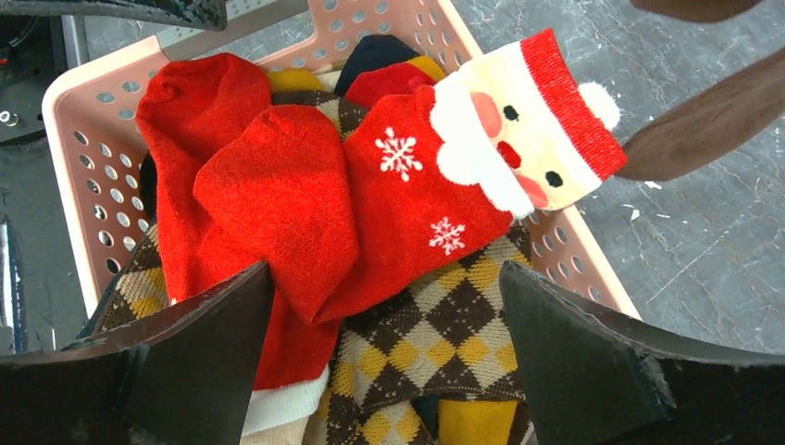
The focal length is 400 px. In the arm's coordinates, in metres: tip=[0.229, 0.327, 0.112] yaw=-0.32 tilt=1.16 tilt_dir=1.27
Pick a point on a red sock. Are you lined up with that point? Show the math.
Red sock: pixel (396, 79)
Where the gripper would land if lowered vertically: (387, 271)
Offset right in the picture ≈ 0.003 m
Offset up in the picture ≈ 0.105 m
Picture right, in the arm's axes = (cos(yaw), sin(yaw)) = (cos(-0.32), sin(-0.32)) = (0.949, -0.315)
Picture up, in the arm's axes = (-sin(yaw), cos(yaw)) = (0.315, 0.949)
Move = offset right * picture right + offset up * picture up = 0.003 * (0.949, -0.315) + 0.105 * (0.315, 0.949) = (0.036, 0.099) m
Goal = tip + move = (0.229, 0.327) + (0.036, 0.099) = (0.265, 0.426) m
Distance to move = sqrt(0.036^2 + 0.099^2) = 0.105 m
Lined up (within 0.02 m)? 0.105 >= 0.02, so no
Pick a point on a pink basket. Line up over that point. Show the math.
Pink basket: pixel (91, 101)
Where the gripper would land if lowered vertically: (387, 271)
Offset right in the picture ≈ -0.159 m
Offset up in the picture ≈ 0.095 m
Picture right, in the arm's axes = (cos(yaw), sin(yaw)) = (cos(-0.32), sin(-0.32)) = (0.949, -0.315)
Picture up, in the arm's axes = (-sin(yaw), cos(yaw)) = (0.315, 0.949)
Move = offset right * picture right + offset up * picture up = -0.159 * (0.949, -0.315) + 0.095 * (0.315, 0.949) = (-0.121, 0.140) m
Goal = tip + move = (0.229, 0.327) + (-0.121, 0.140) = (0.108, 0.467) m
Distance to move = sqrt((-0.121)^2 + 0.140^2) = 0.185 m
Lined up before the move (within 0.02 m)? 0.185 >= 0.02, so no
